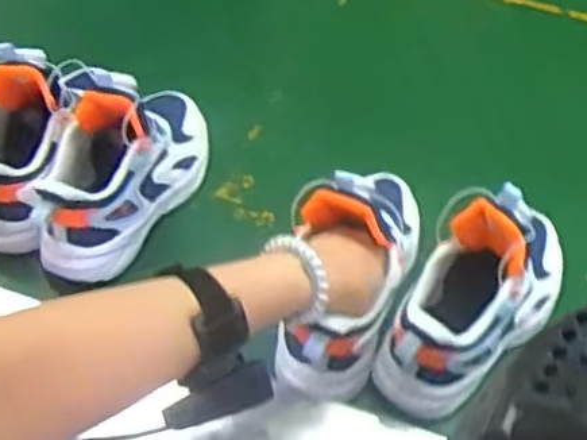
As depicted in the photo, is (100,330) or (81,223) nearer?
(100,330)

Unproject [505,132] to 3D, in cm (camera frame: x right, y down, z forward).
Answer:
(26.9, -11.1, 104.1)

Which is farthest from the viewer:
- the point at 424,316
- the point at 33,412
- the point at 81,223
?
the point at 81,223

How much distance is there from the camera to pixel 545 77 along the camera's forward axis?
1019 mm

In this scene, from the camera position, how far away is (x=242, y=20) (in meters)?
1.016

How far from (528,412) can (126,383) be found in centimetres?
22.8

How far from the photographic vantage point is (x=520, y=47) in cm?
101.8

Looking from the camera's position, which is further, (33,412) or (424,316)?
(424,316)

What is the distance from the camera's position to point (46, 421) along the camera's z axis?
0.451 meters

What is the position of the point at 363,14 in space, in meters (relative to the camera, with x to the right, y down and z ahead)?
(0.088, -0.257, 1.026)

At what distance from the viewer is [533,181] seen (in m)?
1.031

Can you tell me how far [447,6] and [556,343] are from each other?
2.281ft

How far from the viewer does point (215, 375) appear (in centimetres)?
53.1

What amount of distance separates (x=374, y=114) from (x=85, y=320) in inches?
25.92

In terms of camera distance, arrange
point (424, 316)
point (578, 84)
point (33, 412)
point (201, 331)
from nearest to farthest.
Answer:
point (33, 412) < point (201, 331) < point (424, 316) < point (578, 84)

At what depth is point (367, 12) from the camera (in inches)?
40.35

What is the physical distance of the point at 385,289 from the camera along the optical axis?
60.4 centimetres

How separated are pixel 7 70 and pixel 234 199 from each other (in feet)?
0.748

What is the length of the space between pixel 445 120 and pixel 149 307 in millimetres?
658

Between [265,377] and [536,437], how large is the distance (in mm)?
215

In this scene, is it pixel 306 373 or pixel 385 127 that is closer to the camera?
pixel 306 373

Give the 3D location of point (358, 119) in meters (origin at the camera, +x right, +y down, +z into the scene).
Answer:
(0.083, -0.129, 1.055)

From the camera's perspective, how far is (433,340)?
567 mm
